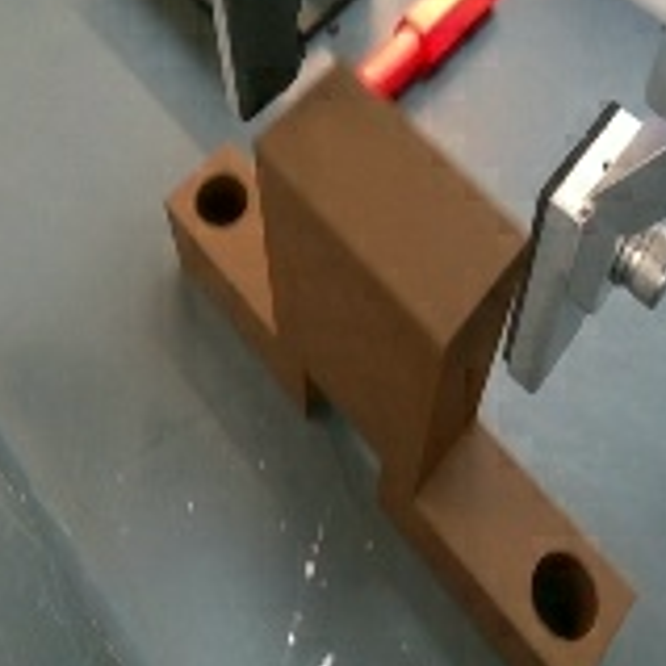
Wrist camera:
how far the spot at <542, 14> from the red peg at <437, 18>
(Unit: centimetres)
=> 7
Is the spot at <663, 617> further away from the camera than the red peg at <437, 18>?
=> no
Depth reading at the spot at <328, 278>, in centimetres?
=> 16
What's the depth of the spot at <106, 546> in this frame, in centimetres?
=> 22
Which object lies further away from the lens, the spot at <542, 14> or the spot at <14, 236>?
=> spot at <542, 14>
